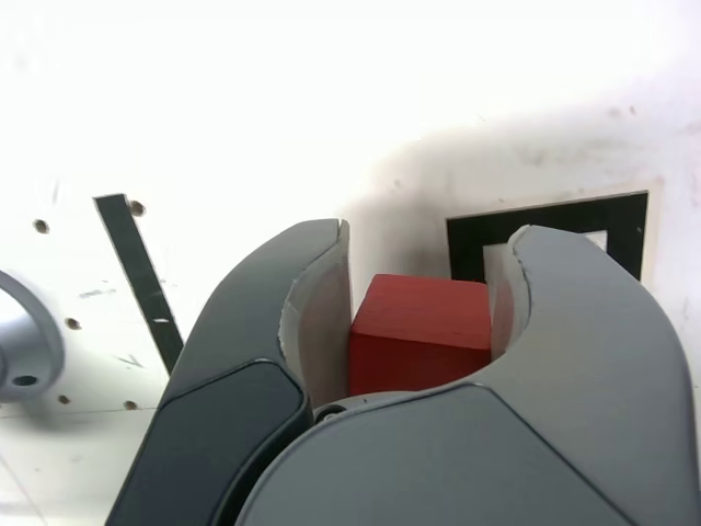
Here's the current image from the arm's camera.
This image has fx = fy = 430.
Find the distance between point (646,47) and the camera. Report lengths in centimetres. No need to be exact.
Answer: 18cm.
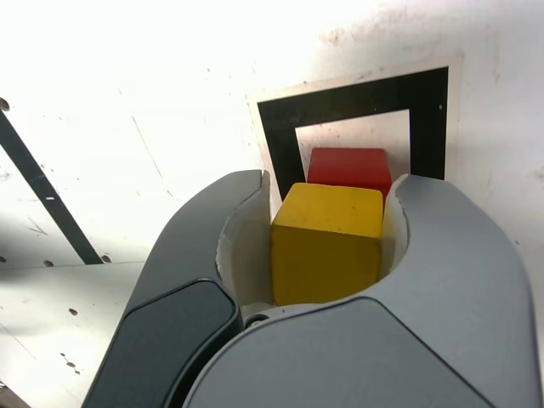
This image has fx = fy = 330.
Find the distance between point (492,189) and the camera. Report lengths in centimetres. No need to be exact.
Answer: 19cm.
